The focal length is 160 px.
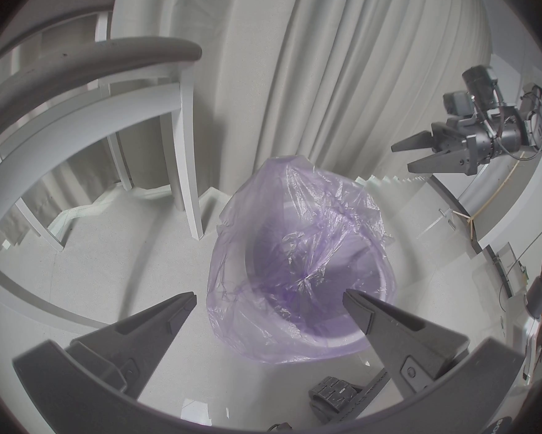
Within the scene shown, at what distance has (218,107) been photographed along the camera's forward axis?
35.5 cm

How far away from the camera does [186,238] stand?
0.430 m

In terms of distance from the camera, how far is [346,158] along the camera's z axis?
2.224 ft

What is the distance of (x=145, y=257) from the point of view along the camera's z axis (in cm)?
36.4

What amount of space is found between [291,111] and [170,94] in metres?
0.333

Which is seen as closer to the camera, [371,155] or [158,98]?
[158,98]

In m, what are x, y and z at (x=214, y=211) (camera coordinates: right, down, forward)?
(-0.192, -0.017, 0.524)

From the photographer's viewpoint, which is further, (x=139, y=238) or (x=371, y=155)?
(x=371, y=155)

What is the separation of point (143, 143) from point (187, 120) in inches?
11.59

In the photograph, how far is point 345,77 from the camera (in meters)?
0.350

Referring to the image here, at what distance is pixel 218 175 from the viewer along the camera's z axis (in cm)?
50.6

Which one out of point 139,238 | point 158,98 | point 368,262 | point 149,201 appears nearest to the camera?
point 158,98

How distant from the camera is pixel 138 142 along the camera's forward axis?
1.156ft

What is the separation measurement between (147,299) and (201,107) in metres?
0.503

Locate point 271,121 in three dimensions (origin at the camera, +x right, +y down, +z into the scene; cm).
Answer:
(0.4, -28.4, 43.4)

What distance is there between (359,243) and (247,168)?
0.384m

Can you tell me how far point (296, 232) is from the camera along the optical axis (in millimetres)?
300

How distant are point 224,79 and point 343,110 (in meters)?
0.388

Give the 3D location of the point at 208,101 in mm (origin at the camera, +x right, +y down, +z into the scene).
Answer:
(-163, -302, 346)

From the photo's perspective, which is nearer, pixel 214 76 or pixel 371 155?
pixel 214 76

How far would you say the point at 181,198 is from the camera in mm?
432

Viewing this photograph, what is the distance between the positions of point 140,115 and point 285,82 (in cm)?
37.1

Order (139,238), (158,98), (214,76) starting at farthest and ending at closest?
1. (139,238)
2. (214,76)
3. (158,98)
